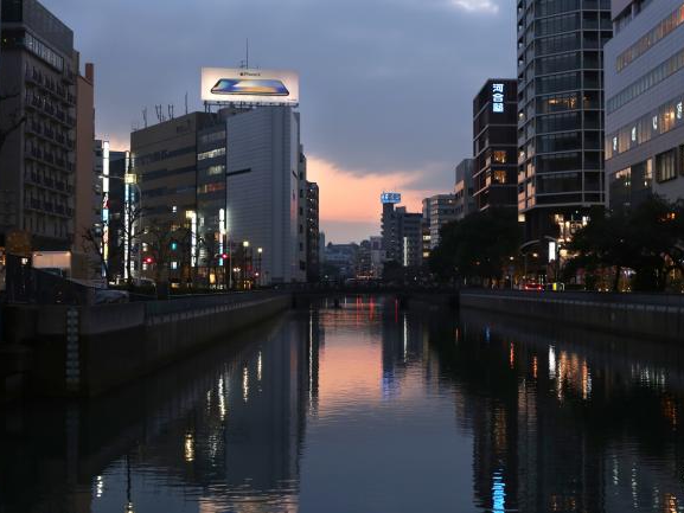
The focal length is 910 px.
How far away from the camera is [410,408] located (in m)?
33.3

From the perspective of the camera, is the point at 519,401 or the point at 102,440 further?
the point at 519,401

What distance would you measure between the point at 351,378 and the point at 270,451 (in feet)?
64.0

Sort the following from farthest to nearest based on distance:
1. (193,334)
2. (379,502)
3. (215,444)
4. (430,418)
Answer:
(193,334), (430,418), (215,444), (379,502)

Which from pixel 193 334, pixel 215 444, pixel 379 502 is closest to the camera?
pixel 379 502

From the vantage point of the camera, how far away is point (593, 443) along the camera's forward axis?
25643mm

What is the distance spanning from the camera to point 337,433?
2770cm

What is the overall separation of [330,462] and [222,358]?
33132 mm

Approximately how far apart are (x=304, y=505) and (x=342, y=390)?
21.0m

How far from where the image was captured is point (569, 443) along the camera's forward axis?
25.6 meters

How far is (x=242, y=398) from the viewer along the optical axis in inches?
1441

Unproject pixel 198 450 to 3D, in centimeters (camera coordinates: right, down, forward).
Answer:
(-386, 524, 2453)

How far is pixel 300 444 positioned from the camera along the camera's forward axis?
25.5 metres

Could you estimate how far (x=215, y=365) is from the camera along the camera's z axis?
50.4 m

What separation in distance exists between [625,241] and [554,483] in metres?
56.9

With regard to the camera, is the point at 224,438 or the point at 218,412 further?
the point at 218,412

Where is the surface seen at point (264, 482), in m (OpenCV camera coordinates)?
(-1.74, 5.10, 20.53)

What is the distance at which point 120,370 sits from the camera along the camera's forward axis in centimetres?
3683

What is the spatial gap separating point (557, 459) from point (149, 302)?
2460 centimetres

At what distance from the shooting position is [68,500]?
19.4 meters

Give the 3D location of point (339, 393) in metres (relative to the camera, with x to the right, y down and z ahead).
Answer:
(-0.10, 5.75, 38.09)

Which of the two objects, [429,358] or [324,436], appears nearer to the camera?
[324,436]

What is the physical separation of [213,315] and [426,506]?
161ft
